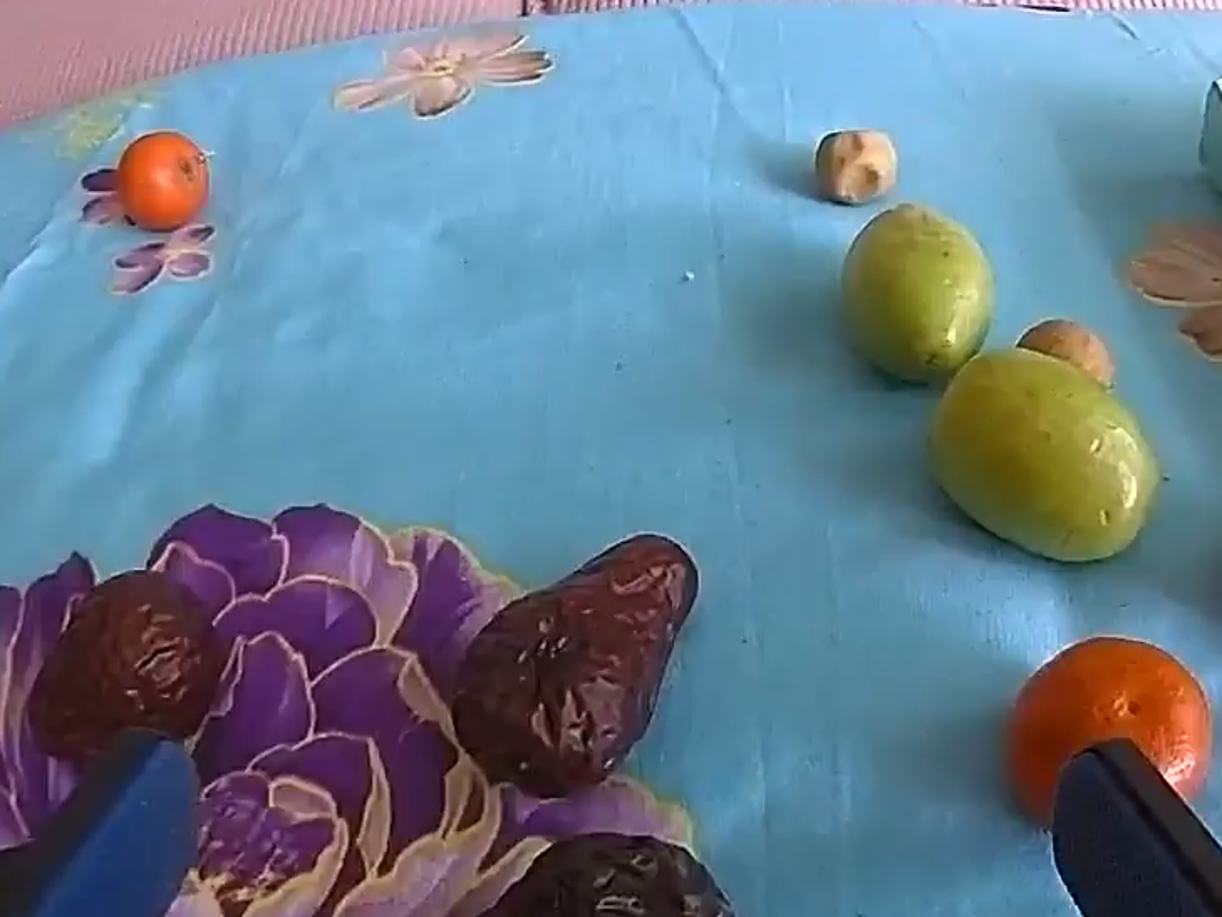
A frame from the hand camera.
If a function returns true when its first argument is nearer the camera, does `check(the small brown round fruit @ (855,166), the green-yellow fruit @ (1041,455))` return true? no
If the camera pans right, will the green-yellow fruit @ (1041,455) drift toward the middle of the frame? yes
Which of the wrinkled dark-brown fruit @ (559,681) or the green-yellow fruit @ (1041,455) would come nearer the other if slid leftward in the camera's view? the green-yellow fruit
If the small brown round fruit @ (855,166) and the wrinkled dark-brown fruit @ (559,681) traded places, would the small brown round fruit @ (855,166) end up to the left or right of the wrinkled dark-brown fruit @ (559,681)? left
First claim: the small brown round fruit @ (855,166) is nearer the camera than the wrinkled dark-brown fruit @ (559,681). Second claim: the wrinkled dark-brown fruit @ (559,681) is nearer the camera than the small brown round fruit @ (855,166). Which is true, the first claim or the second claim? the second claim
